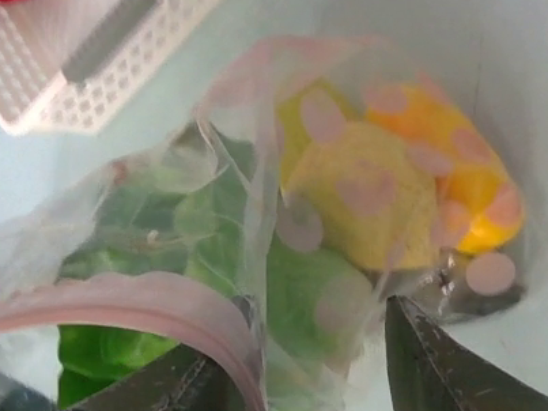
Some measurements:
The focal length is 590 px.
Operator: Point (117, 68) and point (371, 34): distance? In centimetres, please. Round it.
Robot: 18 centimetres.
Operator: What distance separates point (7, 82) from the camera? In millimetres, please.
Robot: 455 millimetres.
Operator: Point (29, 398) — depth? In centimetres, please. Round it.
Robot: 53 centimetres.
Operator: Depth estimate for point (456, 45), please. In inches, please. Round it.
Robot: 14 inches.
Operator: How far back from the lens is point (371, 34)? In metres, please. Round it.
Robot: 0.39 metres.
